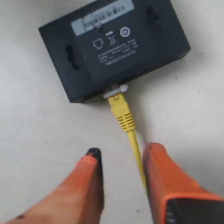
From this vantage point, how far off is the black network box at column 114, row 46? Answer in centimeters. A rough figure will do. 14
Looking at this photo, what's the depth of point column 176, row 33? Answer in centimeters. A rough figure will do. 14
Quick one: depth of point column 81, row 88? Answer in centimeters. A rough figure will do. 15
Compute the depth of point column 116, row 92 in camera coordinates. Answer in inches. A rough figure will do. 6
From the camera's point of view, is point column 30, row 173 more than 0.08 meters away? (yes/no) yes
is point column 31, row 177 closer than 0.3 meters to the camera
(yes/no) yes
